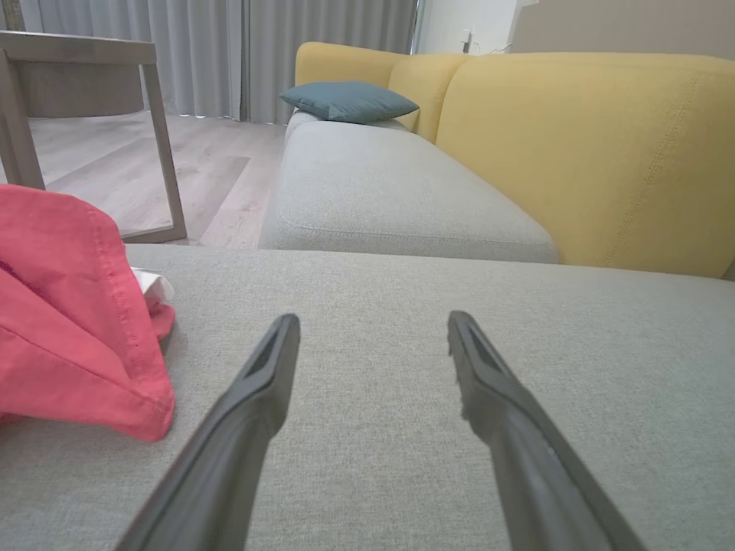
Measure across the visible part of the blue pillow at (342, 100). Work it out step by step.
True span ≈ 65.4 cm
Edges: (280, 96), (418, 107)
Apparent span = √((418 - 280)² + (107 - 96)²) = 138 px
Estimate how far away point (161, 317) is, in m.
0.28
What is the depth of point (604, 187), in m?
0.67
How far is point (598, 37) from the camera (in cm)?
111.4
